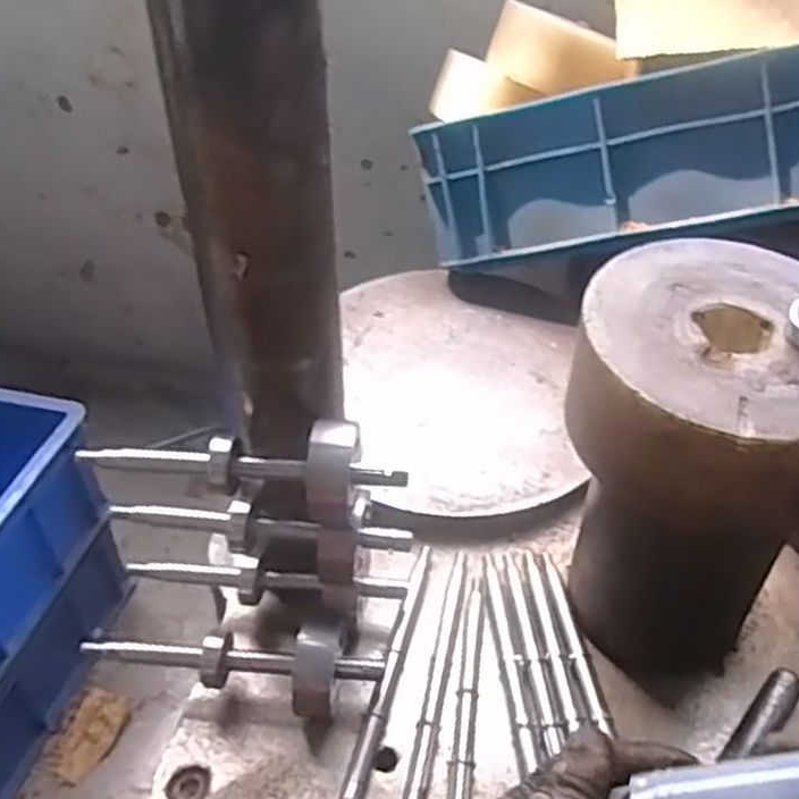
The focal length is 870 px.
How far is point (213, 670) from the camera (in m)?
0.452
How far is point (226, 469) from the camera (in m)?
0.418
